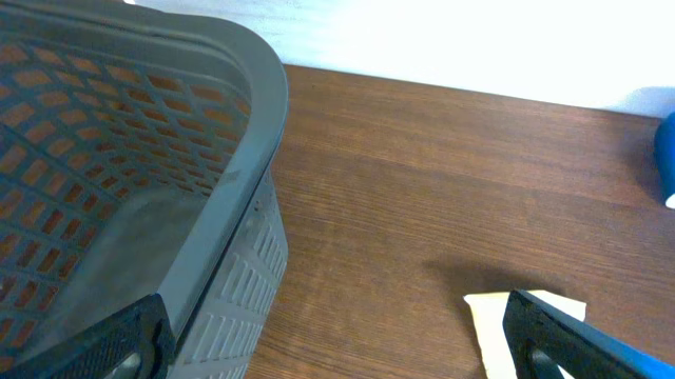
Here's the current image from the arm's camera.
The real-world distance between the spot at pixel [569, 238] and the spot at pixel [84, 312] is approximately 578 mm.
The distance from the camera to the spot at pixel [389, 179] is 467 mm.
The camera depth at the spot at pixel [84, 312] is 391 mm.
The spot at pixel [311, 165] has a depth from the camera of 485 mm.
Relative to the camera, the spot at pixel [159, 172] sits at a depth of 419 mm.
Along the camera's viewing axis, the spot at pixel [117, 290] is 402 mm out.
